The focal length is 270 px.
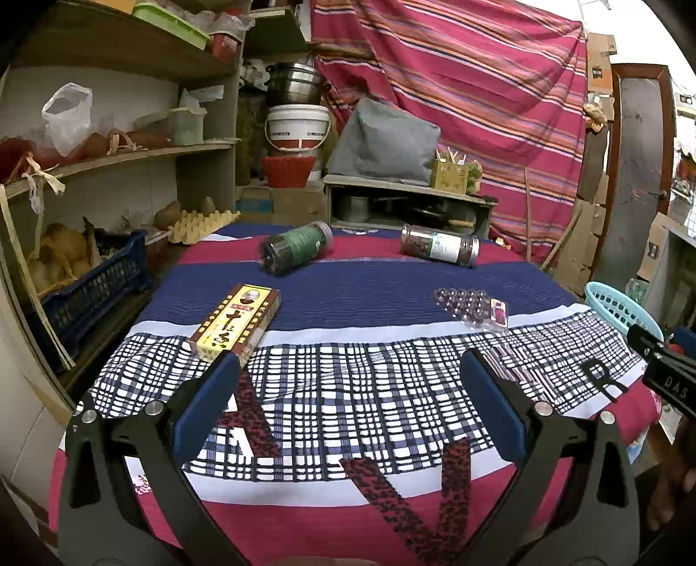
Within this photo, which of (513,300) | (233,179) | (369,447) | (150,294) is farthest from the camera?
(233,179)

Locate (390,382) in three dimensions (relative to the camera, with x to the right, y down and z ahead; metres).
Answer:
(0.040, 0.097, 0.233)

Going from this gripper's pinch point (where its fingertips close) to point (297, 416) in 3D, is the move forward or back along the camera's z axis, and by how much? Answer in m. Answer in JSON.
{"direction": "forward", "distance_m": 0.064}

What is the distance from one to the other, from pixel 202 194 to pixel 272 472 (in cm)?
102.0

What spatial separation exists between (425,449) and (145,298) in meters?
0.588

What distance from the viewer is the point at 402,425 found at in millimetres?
192

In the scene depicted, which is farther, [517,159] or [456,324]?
[517,159]

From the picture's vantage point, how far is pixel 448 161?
3.466ft

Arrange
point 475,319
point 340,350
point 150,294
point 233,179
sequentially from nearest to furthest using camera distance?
point 340,350, point 475,319, point 150,294, point 233,179

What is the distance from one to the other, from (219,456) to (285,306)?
0.209 m

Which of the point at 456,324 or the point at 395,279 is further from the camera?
the point at 395,279

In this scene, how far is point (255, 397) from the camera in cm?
20.6

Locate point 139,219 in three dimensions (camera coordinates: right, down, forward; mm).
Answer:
(-538, -150, 533)

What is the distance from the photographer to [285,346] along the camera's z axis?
0.266 m

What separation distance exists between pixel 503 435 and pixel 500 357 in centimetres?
23.8

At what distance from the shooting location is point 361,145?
1.116 metres

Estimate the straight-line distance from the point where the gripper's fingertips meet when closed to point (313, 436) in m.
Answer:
0.102

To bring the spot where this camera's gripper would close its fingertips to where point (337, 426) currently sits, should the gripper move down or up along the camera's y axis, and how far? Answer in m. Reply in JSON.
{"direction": "down", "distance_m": 0.082}

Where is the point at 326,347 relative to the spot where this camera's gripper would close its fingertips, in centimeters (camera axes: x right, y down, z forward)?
(-2.1, 3.7, 14.1)

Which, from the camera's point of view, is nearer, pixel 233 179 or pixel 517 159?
pixel 233 179

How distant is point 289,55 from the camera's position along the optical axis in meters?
1.082

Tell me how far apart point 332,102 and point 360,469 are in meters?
1.536

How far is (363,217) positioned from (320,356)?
1.017 meters

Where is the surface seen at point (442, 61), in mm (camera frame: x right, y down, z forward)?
(514, -1176, 1041)

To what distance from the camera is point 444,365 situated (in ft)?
0.840

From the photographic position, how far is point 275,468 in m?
0.151

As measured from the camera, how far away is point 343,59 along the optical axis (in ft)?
3.637
